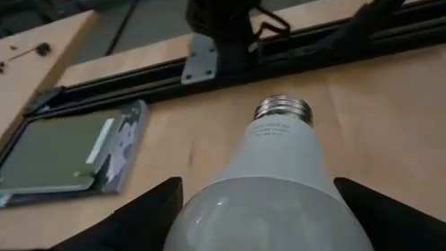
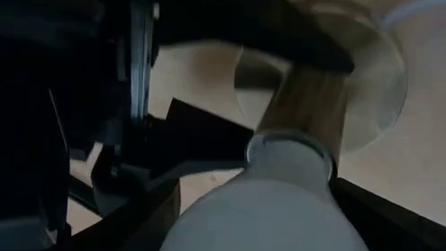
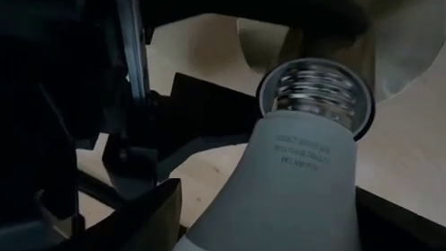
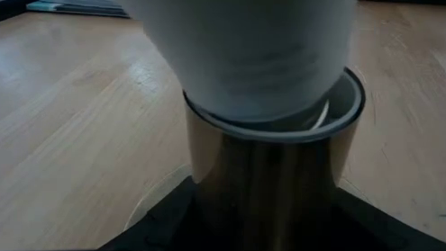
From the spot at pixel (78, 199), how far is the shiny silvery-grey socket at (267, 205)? 4.4 in
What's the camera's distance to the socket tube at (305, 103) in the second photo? 4.8 in
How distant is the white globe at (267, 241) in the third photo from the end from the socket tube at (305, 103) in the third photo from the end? 2.9 in
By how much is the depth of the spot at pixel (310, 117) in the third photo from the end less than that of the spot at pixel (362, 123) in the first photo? 7.6 in
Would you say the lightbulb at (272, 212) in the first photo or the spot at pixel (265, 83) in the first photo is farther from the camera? the spot at pixel (265, 83) in the first photo
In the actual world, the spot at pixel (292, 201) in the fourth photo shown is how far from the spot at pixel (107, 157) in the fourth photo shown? 5.0 in
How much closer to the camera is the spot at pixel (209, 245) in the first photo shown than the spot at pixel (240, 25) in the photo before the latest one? 4.6 in
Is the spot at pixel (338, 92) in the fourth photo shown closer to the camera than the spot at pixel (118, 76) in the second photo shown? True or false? true
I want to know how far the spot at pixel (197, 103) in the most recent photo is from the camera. 2.6 in
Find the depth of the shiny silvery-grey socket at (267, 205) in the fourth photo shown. 2.7 in
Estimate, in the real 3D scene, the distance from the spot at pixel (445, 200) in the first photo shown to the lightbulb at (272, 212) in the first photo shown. 9.2 in
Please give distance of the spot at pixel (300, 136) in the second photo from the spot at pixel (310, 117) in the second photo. 0.6 in
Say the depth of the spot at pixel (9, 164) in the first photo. 16.7 in
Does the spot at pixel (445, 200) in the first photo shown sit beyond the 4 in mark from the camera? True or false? true
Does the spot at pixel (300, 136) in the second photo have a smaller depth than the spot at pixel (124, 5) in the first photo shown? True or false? true
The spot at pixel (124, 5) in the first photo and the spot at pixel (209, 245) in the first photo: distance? 135.2 in
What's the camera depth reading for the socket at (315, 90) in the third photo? 4.0 in
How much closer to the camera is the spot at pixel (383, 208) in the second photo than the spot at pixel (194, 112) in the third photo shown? 3.2 in
